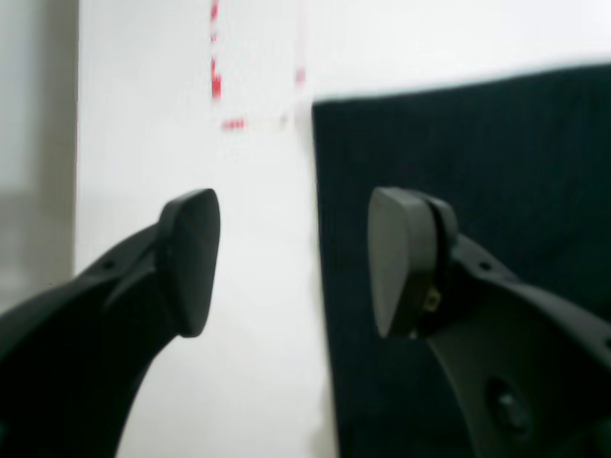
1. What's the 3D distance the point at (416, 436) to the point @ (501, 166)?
Roughly 200 millimeters.
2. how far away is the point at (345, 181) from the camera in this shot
Roughly 267 millimeters.
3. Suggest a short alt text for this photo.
Robot gripper over dark fabric on a white surface
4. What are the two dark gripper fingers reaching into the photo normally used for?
They are used for grasping and holding objects.
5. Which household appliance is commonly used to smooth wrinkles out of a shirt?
An iron
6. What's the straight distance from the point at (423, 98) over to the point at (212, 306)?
Roughly 234 millimeters.
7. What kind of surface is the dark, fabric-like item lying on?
A white surface
